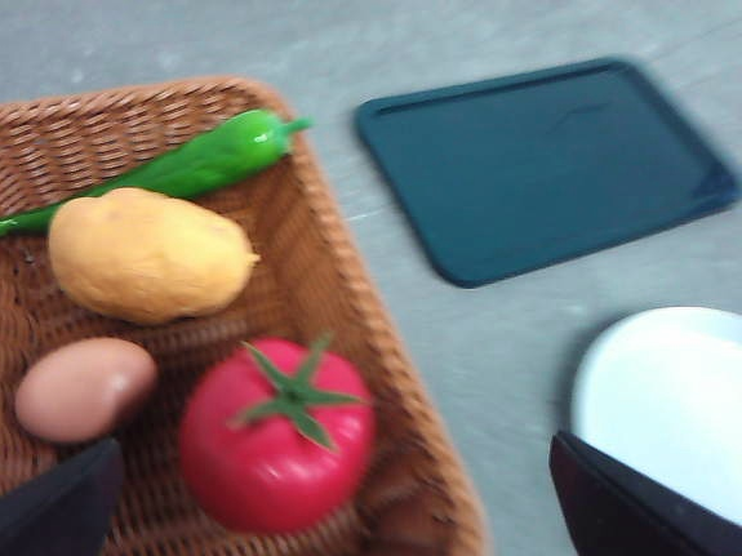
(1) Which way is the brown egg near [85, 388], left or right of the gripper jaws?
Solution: Left
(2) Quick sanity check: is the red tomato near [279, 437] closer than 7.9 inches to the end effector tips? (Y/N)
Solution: Y
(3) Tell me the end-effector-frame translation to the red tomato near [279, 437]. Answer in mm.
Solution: Left: 23 millimeters / down: 51 millimeters / forward: 85 millimeters
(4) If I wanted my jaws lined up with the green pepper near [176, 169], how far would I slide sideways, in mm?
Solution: Left: 88 millimeters
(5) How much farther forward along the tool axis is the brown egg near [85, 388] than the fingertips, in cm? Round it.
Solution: 12 centimeters
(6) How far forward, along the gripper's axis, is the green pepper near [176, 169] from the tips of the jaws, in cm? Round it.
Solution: 22 centimeters
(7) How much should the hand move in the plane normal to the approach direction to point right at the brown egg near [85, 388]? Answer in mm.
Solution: Left: 110 millimeters / down: 50 millimeters
